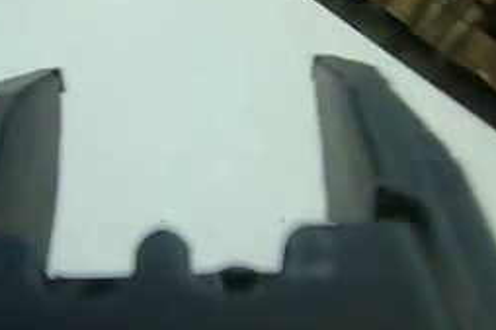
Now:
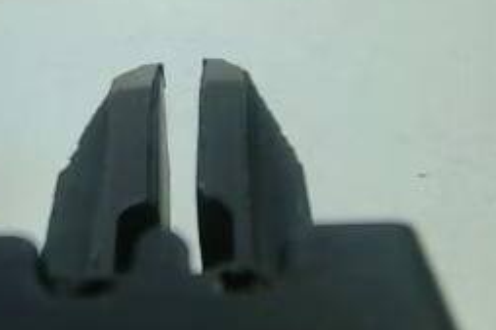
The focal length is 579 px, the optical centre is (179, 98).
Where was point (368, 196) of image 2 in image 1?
out of view
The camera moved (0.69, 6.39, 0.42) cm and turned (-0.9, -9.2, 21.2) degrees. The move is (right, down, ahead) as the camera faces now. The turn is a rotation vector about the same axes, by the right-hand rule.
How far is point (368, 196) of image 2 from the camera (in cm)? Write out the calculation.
Match in image 1: out of view, so can't triangulate
Depth by eye ≈ 22.5 cm
